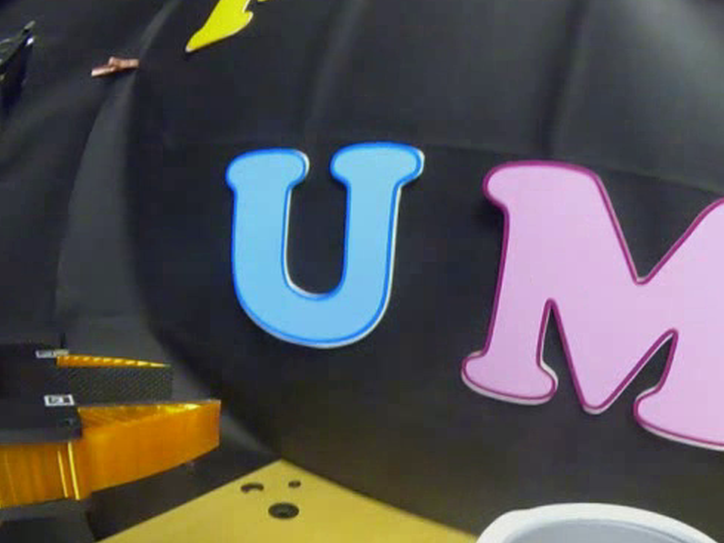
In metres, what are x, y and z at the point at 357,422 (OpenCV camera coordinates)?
(-0.014, 0.258, 0.696)

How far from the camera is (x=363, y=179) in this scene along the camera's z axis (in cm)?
62.5

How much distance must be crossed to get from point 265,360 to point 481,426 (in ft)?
1.32

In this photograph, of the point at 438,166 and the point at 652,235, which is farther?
the point at 438,166

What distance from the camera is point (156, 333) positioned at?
40.82 inches

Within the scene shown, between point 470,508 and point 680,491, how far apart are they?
314mm

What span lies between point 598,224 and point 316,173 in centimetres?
40.2

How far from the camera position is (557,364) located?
49.5 centimetres

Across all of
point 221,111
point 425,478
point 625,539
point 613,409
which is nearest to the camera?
point 625,539

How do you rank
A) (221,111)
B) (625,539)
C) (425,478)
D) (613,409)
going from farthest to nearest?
(221,111), (425,478), (613,409), (625,539)

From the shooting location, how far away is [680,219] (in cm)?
40.2

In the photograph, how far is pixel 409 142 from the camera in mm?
590

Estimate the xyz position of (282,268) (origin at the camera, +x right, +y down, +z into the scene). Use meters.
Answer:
(-0.124, -0.009, 0.727)

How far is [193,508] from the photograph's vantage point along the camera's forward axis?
0.69m

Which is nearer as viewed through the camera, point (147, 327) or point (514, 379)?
point (514, 379)

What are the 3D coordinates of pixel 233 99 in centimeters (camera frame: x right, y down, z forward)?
(-25.9, -36.2, 80.1)

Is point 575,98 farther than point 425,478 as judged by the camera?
No

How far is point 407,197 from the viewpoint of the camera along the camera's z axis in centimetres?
59.7

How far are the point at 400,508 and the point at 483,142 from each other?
0.65 metres

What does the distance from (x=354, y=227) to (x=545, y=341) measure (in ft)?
0.99

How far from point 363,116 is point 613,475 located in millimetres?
631

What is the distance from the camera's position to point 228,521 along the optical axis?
0.66 m

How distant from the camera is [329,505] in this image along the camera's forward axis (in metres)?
0.73
